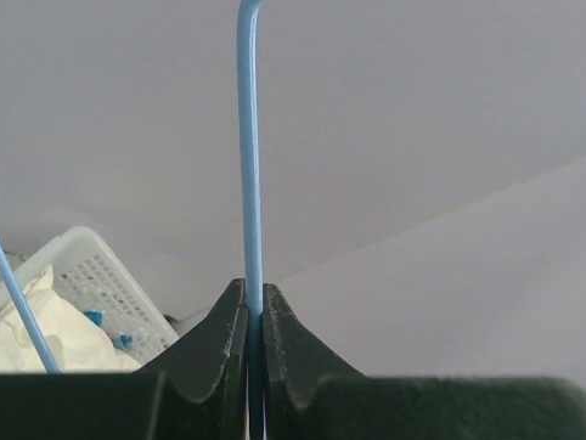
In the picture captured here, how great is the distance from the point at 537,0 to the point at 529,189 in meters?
0.28

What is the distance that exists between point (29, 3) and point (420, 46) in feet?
1.24

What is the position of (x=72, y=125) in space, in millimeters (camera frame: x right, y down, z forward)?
(-238, -102, 501)

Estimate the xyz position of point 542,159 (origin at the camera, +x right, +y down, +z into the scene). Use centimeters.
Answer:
(35.4, -8.5, 70.2)

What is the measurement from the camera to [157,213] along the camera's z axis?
64.9cm

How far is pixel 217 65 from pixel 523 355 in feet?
1.66

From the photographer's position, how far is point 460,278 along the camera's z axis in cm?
69.1

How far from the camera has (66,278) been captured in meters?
0.64

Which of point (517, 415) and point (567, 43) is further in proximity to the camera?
point (567, 43)

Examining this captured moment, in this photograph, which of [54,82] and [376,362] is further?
[376,362]

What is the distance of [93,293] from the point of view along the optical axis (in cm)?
65.2

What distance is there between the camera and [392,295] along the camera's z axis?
72.6 cm

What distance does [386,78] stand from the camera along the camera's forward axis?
1.783ft

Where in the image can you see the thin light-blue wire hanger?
(248, 159)

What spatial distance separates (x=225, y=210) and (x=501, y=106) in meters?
0.38

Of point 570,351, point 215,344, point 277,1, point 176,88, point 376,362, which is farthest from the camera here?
point 376,362

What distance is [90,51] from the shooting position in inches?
17.29

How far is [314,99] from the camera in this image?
548mm
